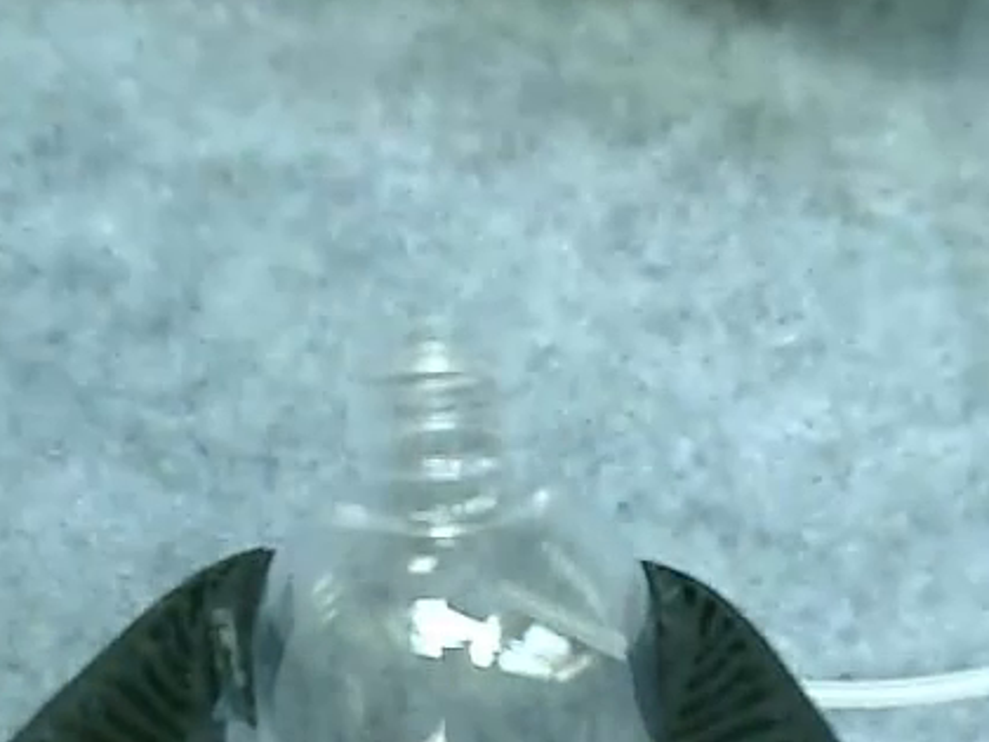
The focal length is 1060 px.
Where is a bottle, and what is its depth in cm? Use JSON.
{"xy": [458, 648], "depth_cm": 11.9}
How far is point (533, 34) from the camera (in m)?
0.109
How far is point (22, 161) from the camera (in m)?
0.114
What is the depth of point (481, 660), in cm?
11.9
